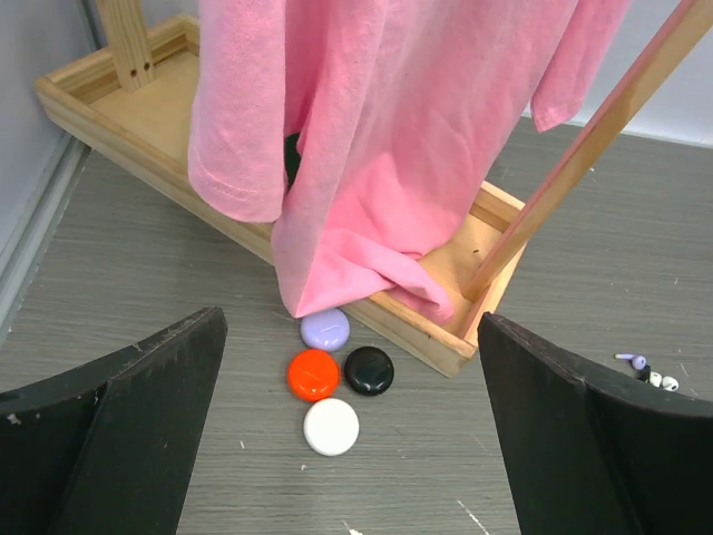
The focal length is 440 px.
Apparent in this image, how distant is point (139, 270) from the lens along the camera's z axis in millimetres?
448

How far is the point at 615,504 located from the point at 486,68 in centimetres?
34.6

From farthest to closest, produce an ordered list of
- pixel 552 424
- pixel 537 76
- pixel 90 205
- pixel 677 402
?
pixel 90 205 > pixel 537 76 > pixel 552 424 > pixel 677 402

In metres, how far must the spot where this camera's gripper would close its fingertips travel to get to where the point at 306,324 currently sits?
0.287

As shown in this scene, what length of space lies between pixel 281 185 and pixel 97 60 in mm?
441

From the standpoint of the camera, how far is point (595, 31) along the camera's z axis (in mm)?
404

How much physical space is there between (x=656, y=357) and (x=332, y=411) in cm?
40.0

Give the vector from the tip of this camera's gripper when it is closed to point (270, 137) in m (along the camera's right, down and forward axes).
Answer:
(-0.040, -0.081, 0.064)

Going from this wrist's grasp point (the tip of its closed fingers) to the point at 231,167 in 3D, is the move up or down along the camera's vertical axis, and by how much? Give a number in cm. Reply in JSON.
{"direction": "up", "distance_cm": 6.7}

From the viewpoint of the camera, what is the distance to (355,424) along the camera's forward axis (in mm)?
390

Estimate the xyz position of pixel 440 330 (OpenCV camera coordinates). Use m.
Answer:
(0.080, 0.059, 0.416)

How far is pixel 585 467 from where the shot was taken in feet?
0.266

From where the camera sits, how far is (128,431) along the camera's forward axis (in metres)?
0.086

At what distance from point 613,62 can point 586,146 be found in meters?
0.507

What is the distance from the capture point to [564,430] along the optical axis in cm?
8.9

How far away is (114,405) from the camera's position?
8.1 centimetres

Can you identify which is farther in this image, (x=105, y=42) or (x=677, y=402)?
(x=105, y=42)

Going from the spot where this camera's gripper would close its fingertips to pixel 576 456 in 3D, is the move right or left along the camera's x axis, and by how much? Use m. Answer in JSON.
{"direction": "right", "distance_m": 0.045}

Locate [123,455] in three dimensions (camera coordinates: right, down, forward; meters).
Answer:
(-0.046, 0.036, 0.085)

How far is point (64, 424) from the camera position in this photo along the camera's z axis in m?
0.067

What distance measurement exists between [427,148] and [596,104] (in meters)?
0.506

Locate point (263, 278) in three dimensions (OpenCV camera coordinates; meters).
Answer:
(-0.100, 0.010, 0.470)

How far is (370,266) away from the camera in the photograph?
43.0cm

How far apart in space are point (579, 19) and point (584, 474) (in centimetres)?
44.4

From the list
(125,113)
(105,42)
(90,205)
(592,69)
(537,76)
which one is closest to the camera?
(537,76)

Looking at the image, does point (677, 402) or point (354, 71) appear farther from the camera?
point (354, 71)

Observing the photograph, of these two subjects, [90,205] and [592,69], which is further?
[90,205]
